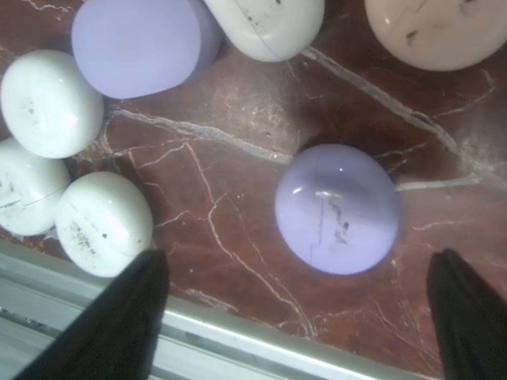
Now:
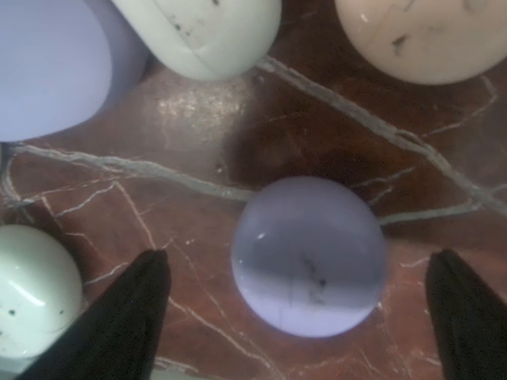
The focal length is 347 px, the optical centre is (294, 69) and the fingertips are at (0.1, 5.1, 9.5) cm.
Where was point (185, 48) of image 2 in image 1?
[254, 35]
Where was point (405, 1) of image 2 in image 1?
[416, 5]
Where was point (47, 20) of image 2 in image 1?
[159, 11]
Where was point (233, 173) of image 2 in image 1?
[279, 140]
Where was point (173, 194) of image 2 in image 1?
[230, 155]
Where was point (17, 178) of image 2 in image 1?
[111, 136]
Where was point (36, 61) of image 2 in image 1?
[148, 40]
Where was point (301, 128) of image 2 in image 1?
[335, 106]
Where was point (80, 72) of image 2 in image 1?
[178, 49]
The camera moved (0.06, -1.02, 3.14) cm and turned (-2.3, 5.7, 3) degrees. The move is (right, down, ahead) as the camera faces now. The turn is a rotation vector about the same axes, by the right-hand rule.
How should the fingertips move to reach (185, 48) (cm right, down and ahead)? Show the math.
Match in image 1: (254, 35)
Lens distortion: small
With the camera's turn undone = (254, 35) rotated by (2.3, -5.7, -3) degrees = (216, 23)
Disparity in x = 216 - 185 = 31 px
Pixels from centre = 216 - 294 = -78 px
Depth = (focal length * move right - pixels from centre * move ahead) / disparity = (347 * 0.06 - (-78) * 3.14) / 31 = (20.82 - (-244.92)) / 31 = 265.74 / 31 = 8.6 cm
Right of the camera = (x - centre x) * depth / focal length = (185 - 294) * 8.6 / 347 = -2.7 cm
Down from the camera = (y - centre y) * depth / focal length = (48 - 69) * 8.6 / 347 = -0.5 cm
From the fingertips = (right, down, depth) - fingertips = (-2.7, -0.5, 8.6) - (0.1, 5.1, 9.5) = (-2.8, -5.6, -0.9) cm
Would closing now pinch that exact spot? no
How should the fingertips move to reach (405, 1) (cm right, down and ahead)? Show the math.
Match in image 1: (416, 5)
Lens distortion: small
With the camera's turn undone = (416, 5) rotated by (2.3, -5.7, -3) degrees = (376, -13)
Disparity in x = 376 - 405 = -29 px
Pixels from centre = 376 - 294 = 82 px
Depth = (focal length * move right - pixels from centre * move ahead) / disparity = (347 * 0.06 - 82 * 3.14) / (-29) = (20.82 - 257.48) / (-29) = -236.66 / (-29) = 8.2 cm
Right of the camera = (x - centre x) * depth / focal length = (405 - 294) * 8.2 / 347 = 2.6 cm
Down from the camera = (y - centre y) * depth / focal length = (1 - 69) * 8.2 / 347 = -1.6 cm
From the fingertips = (right, down, depth) - fingertips = (2.6, -1.6, 8.2) - (0.1, 5.1, 9.5) = (2.5, -6.7, -1.3) cm
Would closing now pinch that exact spot? no
